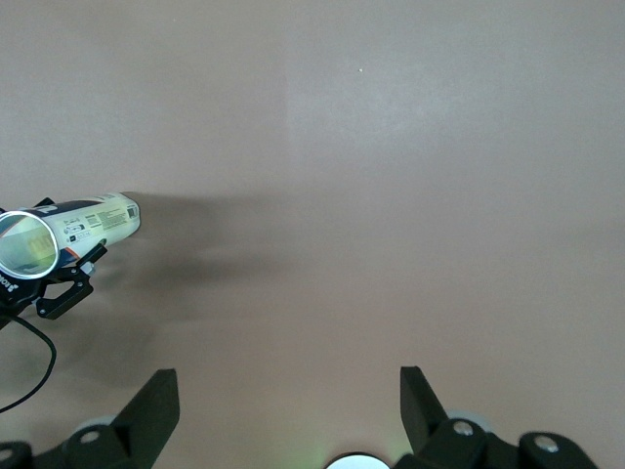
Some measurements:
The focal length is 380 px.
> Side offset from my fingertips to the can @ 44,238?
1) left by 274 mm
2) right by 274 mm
1
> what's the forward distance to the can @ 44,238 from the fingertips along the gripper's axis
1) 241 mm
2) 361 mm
1
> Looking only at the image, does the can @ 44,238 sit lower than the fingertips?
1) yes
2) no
2
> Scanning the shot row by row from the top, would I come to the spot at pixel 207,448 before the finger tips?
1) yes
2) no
2
